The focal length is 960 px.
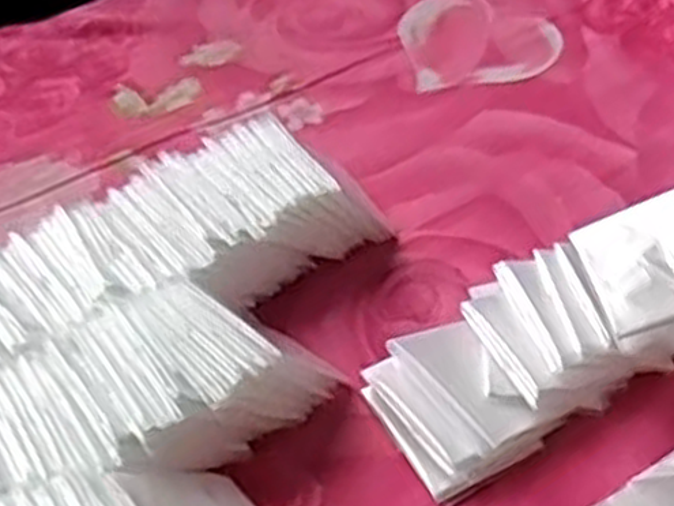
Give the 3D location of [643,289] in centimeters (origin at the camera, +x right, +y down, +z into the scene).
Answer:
(15.3, 1.7, 47.1)

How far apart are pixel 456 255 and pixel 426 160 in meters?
0.09

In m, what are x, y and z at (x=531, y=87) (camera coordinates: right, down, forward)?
(0.137, -0.117, 0.685)

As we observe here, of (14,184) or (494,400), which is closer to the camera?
(494,400)

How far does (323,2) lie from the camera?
782 mm

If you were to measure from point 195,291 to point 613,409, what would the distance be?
22.2 cm

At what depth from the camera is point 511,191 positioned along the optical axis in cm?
61.4

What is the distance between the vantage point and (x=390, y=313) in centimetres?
56.9

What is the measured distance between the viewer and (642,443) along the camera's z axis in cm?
46.9

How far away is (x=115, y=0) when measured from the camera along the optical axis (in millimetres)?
820

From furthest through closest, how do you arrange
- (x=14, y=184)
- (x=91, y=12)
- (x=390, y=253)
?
(x=91, y=12)
(x=14, y=184)
(x=390, y=253)

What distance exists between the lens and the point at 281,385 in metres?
0.50

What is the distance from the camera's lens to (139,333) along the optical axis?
521mm

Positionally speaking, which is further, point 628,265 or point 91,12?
point 91,12

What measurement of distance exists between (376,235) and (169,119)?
7.34 inches

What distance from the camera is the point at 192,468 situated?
0.50 m

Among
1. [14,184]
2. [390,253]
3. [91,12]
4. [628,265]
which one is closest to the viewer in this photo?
[628,265]

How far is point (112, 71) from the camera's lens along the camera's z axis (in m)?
0.76

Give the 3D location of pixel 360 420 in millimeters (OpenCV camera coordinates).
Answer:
(13, 88, 518)

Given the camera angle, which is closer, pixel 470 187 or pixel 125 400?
pixel 125 400

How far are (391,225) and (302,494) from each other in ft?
0.61

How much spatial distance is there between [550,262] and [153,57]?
363mm

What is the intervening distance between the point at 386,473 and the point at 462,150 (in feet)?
0.80
